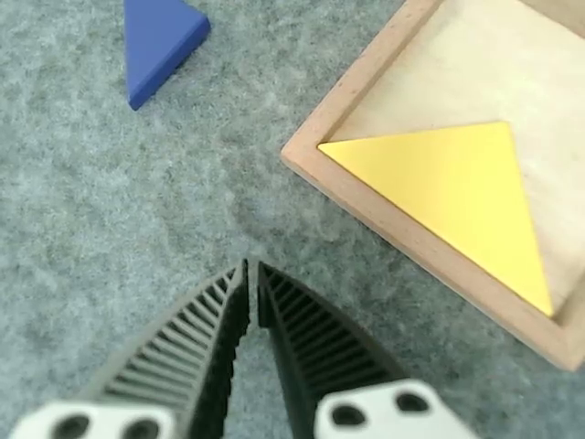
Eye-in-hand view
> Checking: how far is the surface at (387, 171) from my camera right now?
15.6 centimeters
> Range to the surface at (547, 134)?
16.1 centimeters
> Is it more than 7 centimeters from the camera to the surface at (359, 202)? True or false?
True
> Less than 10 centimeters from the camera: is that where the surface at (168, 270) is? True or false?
False
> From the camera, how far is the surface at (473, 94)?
16.5 centimeters
